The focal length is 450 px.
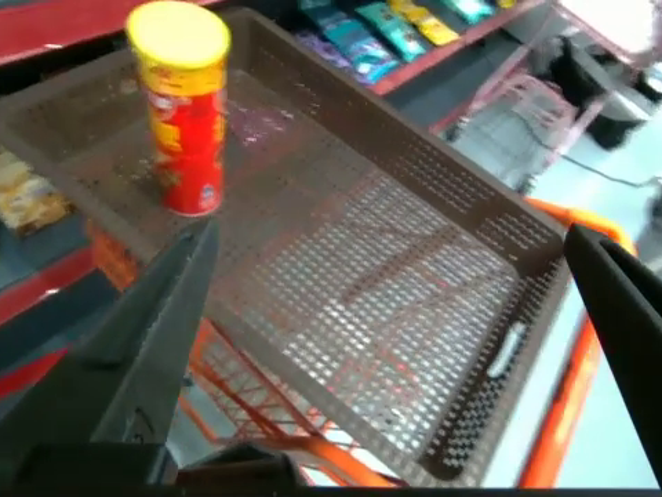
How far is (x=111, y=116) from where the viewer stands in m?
0.522

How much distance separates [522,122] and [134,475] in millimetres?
2168

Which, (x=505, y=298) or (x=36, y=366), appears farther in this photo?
(x=36, y=366)

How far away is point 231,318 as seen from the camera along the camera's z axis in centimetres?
39.0

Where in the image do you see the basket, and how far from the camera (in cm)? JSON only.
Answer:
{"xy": [379, 262], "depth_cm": 53.2}

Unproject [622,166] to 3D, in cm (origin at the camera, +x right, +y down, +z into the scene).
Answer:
(133.8, -37.7, 196.6)

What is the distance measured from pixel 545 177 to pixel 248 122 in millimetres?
1544

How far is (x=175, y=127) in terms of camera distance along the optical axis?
0.391 metres

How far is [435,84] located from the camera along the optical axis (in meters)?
1.870

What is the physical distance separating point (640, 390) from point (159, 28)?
1.218ft

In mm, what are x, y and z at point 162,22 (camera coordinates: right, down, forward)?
(-126, -169, 345)

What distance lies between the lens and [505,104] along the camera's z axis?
6.451ft

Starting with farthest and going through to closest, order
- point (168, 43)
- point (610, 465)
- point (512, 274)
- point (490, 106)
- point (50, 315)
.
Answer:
point (490, 106), point (610, 465), point (50, 315), point (512, 274), point (168, 43)

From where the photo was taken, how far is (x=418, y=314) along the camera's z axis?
20.01 inches

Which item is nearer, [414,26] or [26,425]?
[26,425]

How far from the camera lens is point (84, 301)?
103.4 centimetres

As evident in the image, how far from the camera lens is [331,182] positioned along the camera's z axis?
57.1 centimetres

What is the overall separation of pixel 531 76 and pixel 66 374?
231.6 cm
